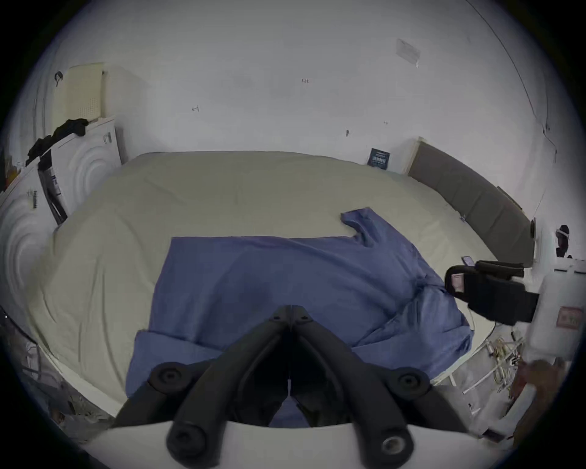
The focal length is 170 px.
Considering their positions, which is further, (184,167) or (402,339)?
(184,167)

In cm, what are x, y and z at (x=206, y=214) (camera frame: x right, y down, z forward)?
(-22.7, -5.3, 41.2)

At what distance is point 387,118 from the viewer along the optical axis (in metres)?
0.916

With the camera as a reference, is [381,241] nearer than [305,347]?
No

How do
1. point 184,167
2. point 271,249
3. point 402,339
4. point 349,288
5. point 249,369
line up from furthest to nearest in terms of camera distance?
point 184,167 → point 271,249 → point 349,288 → point 402,339 → point 249,369

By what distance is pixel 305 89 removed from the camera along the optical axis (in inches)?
30.66

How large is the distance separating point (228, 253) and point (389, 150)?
1.322 metres

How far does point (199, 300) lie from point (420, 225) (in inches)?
28.83

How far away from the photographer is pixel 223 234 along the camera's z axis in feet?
1.214

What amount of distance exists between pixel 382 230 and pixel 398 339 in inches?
12.64

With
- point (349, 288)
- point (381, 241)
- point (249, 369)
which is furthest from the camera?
point (381, 241)

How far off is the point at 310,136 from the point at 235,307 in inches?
41.75

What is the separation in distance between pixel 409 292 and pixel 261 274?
321 millimetres

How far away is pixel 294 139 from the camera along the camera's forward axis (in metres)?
0.983

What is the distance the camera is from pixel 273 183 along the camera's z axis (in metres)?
0.596

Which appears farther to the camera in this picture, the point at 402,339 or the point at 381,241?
the point at 381,241

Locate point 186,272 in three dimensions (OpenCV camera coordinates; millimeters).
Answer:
(-201, 70, 283)

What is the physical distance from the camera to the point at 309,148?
1.037m

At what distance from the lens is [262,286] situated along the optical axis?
0.957 ft

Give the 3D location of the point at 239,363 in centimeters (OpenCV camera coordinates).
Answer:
(-2.2, 5.1, 5.5)

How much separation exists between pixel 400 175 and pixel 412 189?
283mm

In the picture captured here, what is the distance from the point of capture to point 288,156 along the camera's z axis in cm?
87.7

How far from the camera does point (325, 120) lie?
0.920 m
